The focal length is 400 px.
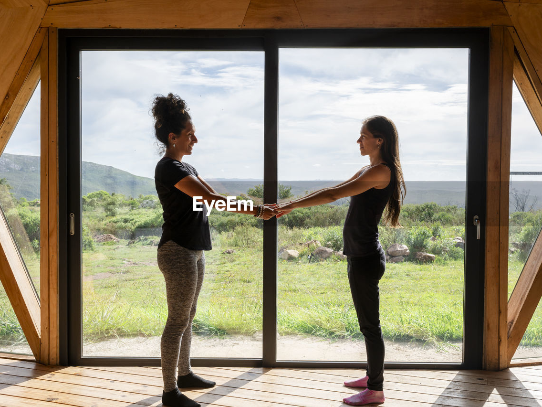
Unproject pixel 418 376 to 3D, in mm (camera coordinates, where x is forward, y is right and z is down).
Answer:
(2766, 1026, 1202)

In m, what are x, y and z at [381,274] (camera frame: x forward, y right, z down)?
(2.30, 0.64, 0.41)

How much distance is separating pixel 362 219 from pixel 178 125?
3.98 feet

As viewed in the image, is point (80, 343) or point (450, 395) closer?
point (450, 395)

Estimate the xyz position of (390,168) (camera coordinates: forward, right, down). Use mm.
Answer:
(2295, 691, -203)

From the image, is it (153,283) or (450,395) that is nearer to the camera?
(450,395)

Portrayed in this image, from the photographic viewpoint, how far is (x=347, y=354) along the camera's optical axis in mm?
2904

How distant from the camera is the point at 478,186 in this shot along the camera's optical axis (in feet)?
9.39

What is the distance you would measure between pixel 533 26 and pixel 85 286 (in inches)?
146

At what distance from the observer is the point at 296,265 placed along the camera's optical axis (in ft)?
9.57

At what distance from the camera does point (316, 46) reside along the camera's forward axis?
9.36 ft

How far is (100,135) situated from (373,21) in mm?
2137

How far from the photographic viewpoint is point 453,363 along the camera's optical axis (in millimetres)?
2886

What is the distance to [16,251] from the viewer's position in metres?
3.01

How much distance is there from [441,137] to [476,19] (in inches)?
33.0

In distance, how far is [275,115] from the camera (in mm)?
2857

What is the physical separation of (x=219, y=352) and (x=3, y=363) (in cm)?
158

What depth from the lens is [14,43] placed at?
9.19ft

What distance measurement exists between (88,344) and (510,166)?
336 centimetres

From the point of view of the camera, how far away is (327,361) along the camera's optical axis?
9.52 ft
